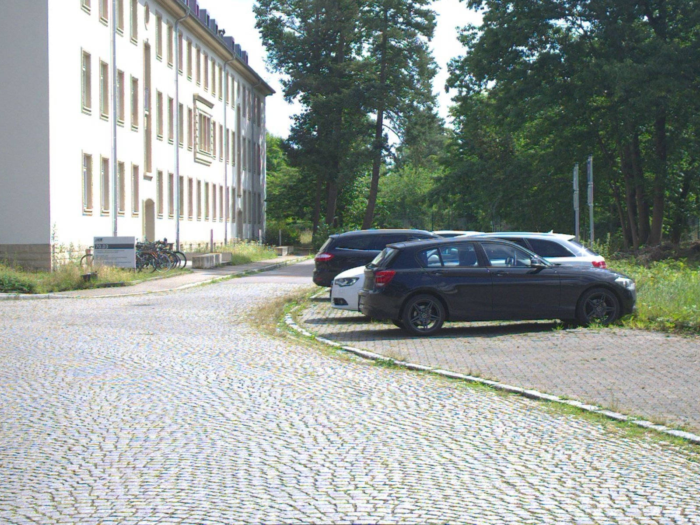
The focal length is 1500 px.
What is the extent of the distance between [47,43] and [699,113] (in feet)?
109

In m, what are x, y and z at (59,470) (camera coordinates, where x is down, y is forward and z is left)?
(1.35, 9.79, 1.90)

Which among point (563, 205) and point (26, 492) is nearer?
point (26, 492)

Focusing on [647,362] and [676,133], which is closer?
[647,362]

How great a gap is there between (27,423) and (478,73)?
2563 inches

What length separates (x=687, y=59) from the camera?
192 ft

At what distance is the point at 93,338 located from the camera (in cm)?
2116

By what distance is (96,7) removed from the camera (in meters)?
51.8

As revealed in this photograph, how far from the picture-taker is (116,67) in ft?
183

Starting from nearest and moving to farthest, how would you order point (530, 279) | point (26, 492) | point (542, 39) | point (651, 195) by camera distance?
1. point (26, 492)
2. point (530, 279)
3. point (542, 39)
4. point (651, 195)

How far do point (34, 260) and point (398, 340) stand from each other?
27.7 m

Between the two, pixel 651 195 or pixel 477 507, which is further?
pixel 651 195

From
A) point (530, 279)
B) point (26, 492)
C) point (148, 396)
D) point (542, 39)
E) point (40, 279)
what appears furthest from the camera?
point (542, 39)

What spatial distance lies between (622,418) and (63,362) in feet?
23.9

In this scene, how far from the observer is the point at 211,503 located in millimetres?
8366

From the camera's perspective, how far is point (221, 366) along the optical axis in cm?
1688

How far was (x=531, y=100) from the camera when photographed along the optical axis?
67.8 m

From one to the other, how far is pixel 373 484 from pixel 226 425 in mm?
3012

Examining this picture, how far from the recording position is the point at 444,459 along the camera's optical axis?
1019cm

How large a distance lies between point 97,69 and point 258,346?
34759 mm

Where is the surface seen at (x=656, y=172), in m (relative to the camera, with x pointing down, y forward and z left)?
(-4.46, 74.54, -15.24)

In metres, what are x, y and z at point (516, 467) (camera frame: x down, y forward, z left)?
(1.32, 9.72, -1.08)

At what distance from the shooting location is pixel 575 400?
14361mm
